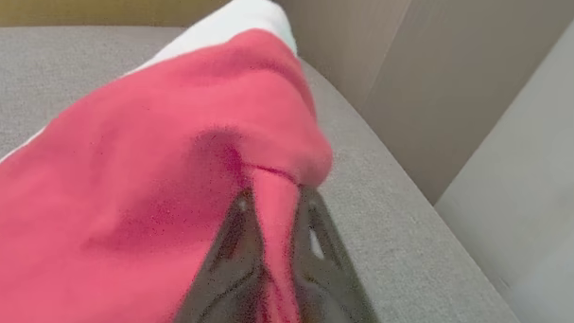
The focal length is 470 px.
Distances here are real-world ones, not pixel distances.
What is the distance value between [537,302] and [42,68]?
561 mm

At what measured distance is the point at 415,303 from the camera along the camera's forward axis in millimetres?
240

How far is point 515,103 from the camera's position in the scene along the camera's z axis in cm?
54.4

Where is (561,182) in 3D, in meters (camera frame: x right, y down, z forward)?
(0.296, 0.023, 0.511)

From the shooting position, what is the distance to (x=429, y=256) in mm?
273

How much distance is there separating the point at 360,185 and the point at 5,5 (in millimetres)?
335

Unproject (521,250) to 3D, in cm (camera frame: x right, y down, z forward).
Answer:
(27.6, 10.5, 55.6)

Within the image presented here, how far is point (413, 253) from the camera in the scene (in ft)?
0.885

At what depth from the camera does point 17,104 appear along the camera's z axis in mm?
257

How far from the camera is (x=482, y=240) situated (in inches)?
23.61

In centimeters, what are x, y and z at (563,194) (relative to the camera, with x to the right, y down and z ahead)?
(29.8, 3.6, 51.0)

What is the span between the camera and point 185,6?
45.6 centimetres

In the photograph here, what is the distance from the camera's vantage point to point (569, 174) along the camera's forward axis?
0.501 metres

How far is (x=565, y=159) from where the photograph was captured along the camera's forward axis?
0.505 m
